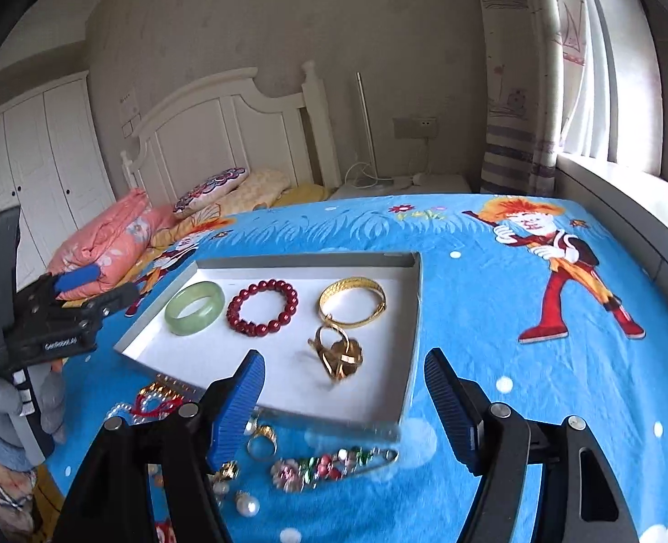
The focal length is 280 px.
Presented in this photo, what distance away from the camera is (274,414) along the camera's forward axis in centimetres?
15.3

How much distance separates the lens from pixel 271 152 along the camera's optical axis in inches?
46.94

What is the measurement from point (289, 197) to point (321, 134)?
301 mm

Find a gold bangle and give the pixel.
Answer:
(352, 301)

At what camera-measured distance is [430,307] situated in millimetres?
234

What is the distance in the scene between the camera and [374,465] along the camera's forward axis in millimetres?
134

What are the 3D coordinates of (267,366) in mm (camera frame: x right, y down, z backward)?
(-54, 76, -213)

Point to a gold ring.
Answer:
[262,441]

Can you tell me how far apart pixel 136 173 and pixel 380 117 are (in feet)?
5.386

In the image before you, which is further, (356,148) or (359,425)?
(356,148)

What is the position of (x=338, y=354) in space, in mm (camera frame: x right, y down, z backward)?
(3, 57, -186)

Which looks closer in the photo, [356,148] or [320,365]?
[320,365]

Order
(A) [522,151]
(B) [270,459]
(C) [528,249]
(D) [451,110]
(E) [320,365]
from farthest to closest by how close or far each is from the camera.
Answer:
1. (D) [451,110]
2. (A) [522,151]
3. (C) [528,249]
4. (E) [320,365]
5. (B) [270,459]

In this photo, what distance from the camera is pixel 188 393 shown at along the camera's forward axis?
7.43 inches

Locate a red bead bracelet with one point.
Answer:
(262, 313)

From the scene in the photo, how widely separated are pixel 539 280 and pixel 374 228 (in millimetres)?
228

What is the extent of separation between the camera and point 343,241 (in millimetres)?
369

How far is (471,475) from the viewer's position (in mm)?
111

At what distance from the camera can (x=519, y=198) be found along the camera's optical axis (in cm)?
39.9

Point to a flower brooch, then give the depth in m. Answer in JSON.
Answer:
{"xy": [329, 466], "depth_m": 0.132}

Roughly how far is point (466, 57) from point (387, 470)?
3.977 feet

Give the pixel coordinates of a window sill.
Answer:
[633,181]

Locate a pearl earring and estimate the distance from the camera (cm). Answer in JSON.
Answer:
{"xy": [248, 507], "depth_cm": 11.2}
